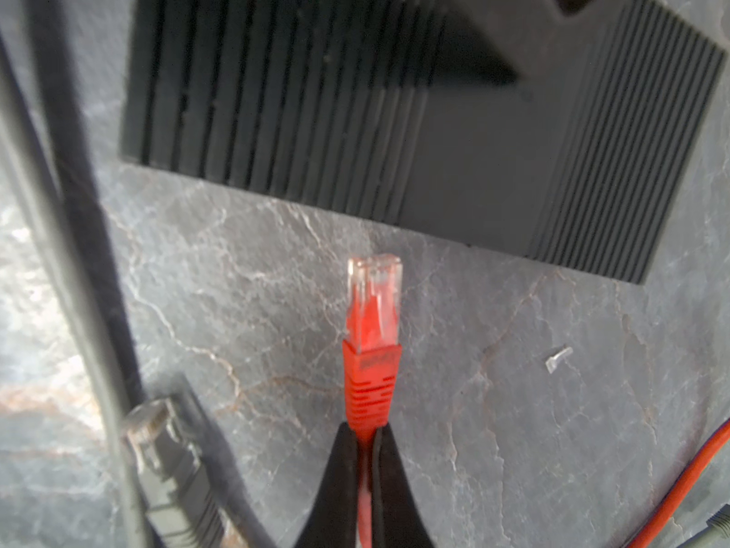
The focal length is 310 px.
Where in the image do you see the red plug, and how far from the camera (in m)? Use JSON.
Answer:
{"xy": [373, 322], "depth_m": 0.075}

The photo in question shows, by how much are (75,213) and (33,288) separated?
0.019 m

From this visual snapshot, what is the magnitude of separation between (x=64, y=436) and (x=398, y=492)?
86 mm

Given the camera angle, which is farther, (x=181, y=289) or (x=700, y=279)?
(x=700, y=279)

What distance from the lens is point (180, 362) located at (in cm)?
8.4

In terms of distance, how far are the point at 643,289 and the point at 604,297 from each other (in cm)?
2.6

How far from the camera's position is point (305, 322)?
94mm

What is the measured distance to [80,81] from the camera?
6.3 centimetres

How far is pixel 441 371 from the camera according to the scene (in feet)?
0.381

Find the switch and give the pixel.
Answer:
(439, 119)

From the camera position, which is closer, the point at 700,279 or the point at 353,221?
the point at 353,221

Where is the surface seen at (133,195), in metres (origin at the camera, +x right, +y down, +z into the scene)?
(-0.055, -0.017, 0.071)

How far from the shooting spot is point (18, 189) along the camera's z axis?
63 millimetres

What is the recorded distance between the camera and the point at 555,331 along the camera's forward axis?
13.2 centimetres

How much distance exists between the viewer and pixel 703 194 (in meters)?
0.143

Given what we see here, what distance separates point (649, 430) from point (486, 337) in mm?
141

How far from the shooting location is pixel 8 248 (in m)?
0.066

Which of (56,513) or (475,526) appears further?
(475,526)

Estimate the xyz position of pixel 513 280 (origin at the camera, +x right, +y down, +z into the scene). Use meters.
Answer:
(0.055, 0.002, 0.117)
